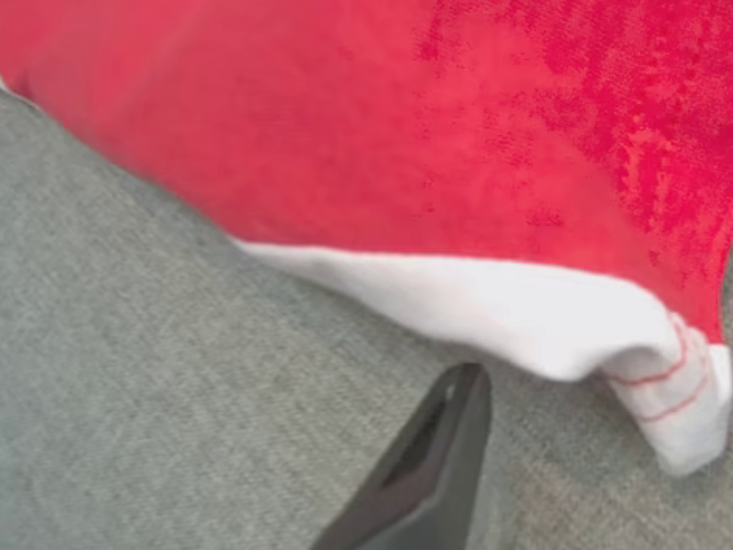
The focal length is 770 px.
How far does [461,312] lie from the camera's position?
9.1cm

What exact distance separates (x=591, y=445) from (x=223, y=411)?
0.224 feet

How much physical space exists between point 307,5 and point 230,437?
0.077 metres

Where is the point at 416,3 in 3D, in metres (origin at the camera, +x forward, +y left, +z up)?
(0.103, -0.007, 0.035)

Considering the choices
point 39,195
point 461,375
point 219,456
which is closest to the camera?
point 461,375

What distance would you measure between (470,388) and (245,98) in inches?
1.90

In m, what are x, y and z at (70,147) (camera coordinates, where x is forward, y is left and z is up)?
(0.194, 0.061, 0.027)

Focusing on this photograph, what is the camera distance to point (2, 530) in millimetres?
167

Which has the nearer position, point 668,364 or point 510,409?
point 668,364

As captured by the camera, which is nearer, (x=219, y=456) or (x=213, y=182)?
(x=213, y=182)

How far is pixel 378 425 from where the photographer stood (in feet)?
0.434

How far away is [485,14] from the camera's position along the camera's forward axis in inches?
3.95

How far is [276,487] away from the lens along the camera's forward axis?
0.139 meters

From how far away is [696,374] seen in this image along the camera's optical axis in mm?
84

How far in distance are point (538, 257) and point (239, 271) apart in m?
0.082

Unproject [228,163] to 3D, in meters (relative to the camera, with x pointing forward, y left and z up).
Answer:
(0.114, 0.017, 0.015)

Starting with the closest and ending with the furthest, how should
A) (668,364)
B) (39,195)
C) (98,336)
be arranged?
(668,364) < (98,336) < (39,195)

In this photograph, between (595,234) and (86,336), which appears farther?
(86,336)

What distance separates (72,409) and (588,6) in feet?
0.409

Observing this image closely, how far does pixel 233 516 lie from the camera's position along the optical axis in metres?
0.142

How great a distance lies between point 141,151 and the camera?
0.127 meters

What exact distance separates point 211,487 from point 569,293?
86 mm

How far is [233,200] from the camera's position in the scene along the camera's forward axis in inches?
4.50
